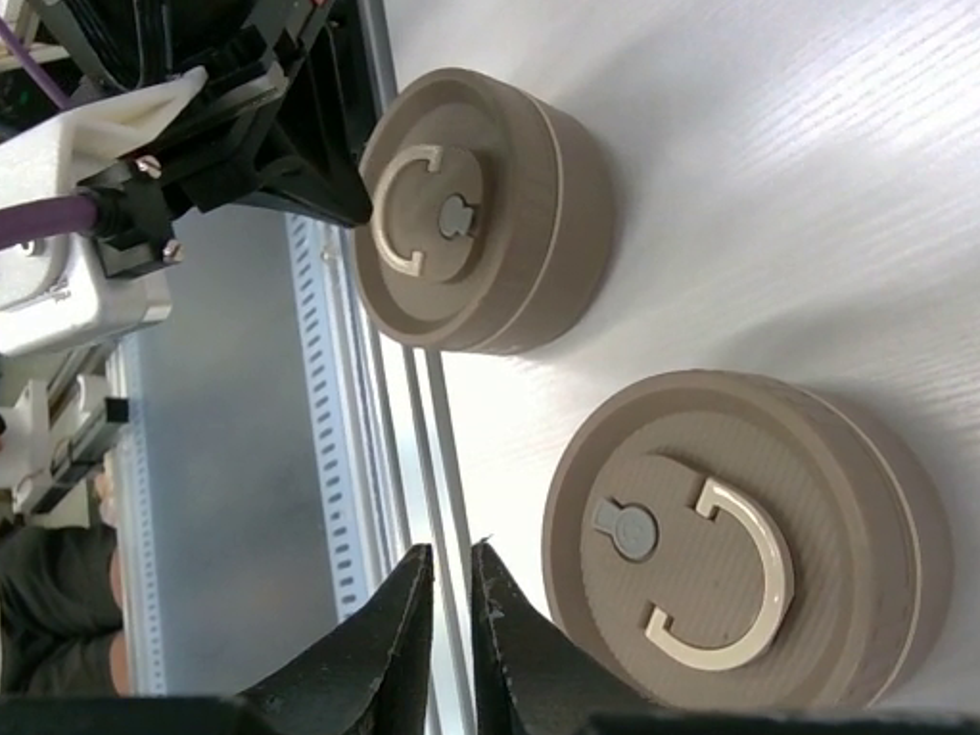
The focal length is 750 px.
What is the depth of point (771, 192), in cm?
26.6
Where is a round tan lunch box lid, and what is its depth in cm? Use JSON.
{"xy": [748, 544], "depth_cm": 20.7}
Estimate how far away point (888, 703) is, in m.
0.236
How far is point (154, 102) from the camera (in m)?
0.188
